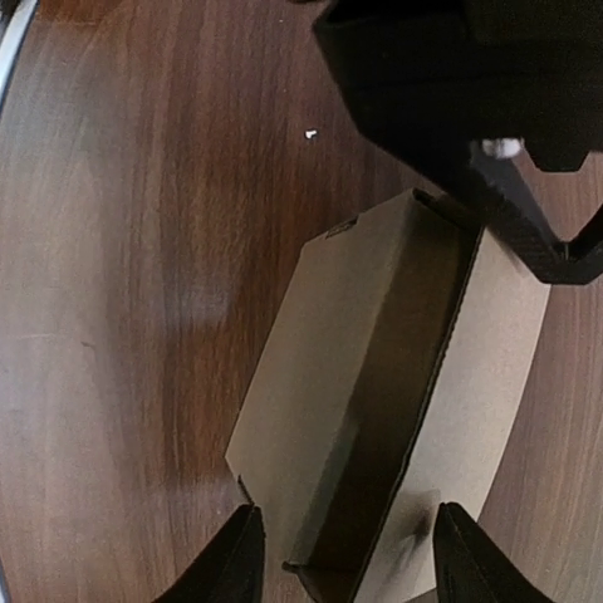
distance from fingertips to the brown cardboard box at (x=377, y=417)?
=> 28 millimeters
